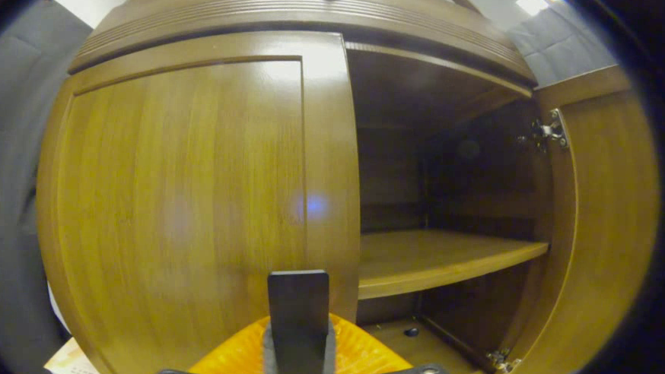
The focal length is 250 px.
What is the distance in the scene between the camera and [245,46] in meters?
0.07

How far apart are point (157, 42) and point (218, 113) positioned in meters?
0.06

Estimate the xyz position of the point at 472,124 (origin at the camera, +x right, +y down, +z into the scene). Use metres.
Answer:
(0.131, -0.065, 0.191)

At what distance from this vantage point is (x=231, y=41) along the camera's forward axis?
72 millimetres

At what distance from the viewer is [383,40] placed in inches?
3.59

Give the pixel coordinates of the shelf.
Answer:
(441, 260)

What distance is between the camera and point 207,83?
0.07m

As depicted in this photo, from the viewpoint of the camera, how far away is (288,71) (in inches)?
3.10

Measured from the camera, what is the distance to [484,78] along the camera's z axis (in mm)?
106

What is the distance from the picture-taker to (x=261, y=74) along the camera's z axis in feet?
0.25

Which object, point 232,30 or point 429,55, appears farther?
point 429,55

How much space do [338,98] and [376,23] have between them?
5.1cm

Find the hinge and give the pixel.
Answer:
(545, 131)

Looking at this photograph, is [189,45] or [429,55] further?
[429,55]

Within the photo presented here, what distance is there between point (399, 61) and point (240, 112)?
8.1cm

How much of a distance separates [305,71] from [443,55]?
7.7 centimetres

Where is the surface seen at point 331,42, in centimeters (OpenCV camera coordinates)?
(0.2, -6.6, 8.2)

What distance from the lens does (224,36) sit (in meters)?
0.07
